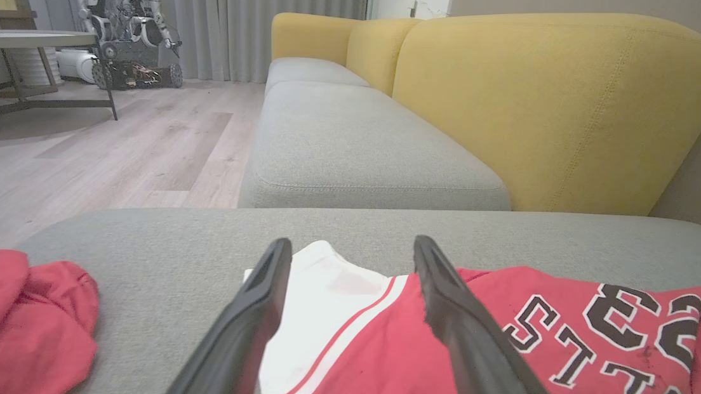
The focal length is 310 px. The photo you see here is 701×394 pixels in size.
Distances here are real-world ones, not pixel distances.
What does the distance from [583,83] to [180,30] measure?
357.9 cm

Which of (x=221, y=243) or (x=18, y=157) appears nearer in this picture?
(x=221, y=243)

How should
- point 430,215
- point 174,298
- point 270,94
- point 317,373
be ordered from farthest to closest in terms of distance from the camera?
point 270,94, point 430,215, point 174,298, point 317,373

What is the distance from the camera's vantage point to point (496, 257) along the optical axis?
33.2 centimetres

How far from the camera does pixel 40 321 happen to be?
0.186 meters

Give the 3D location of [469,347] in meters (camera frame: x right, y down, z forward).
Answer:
(0.026, 0.033, 0.064)

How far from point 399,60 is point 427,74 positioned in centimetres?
34.8

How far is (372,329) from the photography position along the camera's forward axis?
199 millimetres

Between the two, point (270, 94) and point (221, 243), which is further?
point (270, 94)

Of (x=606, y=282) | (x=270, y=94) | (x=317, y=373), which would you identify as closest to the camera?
(x=317, y=373)

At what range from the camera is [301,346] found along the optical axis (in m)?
0.209

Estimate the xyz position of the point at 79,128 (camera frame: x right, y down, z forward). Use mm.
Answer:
(-1476, -376, 1665)

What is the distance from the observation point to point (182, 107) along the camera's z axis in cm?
224.2

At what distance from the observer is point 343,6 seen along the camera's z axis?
3290mm

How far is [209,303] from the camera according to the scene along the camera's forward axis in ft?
0.801

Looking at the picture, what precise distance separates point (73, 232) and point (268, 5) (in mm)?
3469

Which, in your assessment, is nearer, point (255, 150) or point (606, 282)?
point (606, 282)

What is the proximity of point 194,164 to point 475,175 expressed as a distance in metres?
1.211

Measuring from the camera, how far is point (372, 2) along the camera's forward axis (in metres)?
3.050

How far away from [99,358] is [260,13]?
143.27 inches

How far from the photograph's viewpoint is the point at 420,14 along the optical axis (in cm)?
201.2

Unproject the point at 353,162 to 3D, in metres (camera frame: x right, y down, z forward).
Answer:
(0.007, -0.067, 0.622)

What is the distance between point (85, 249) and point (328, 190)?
0.356 metres
